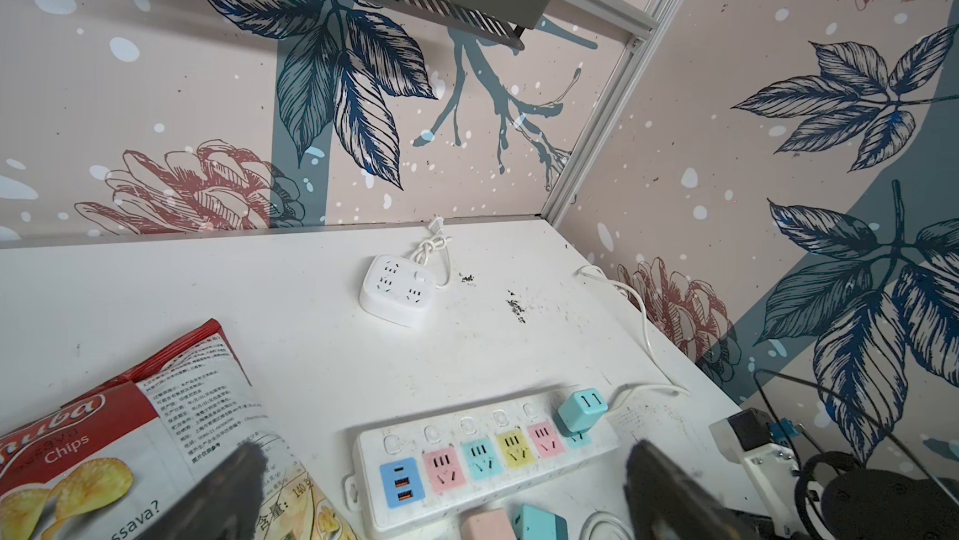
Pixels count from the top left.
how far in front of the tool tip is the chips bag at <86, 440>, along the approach 0.104 m
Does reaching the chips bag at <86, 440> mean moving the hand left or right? left
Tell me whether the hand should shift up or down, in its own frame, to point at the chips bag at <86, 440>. down
